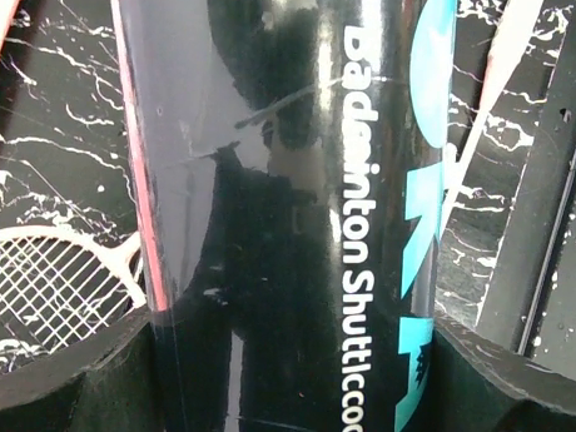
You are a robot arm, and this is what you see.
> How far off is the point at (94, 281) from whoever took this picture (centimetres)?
The camera is 33.3 cm from the point at (94, 281).
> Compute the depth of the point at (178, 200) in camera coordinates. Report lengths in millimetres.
90 mm, roughly.
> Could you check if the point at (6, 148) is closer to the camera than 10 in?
No.
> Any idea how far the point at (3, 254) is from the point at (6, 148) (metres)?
The distance is about 0.084 m.
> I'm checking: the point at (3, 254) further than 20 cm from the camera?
Yes.
